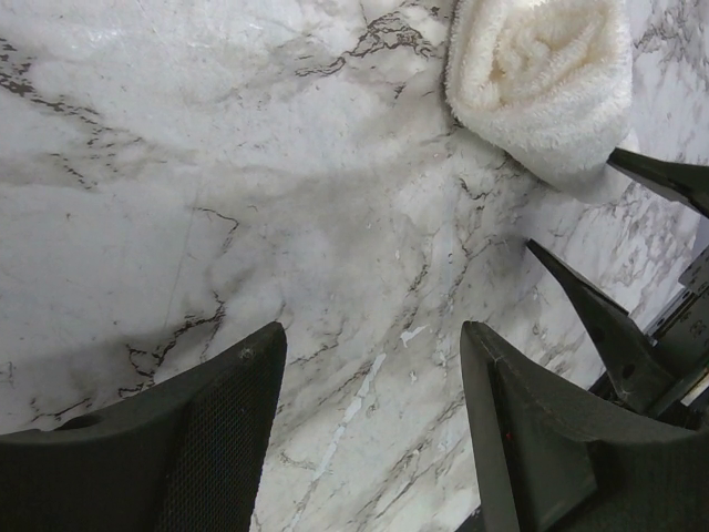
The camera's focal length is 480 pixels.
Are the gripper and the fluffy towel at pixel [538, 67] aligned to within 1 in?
no
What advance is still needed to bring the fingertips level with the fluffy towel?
It's 4.7 in.
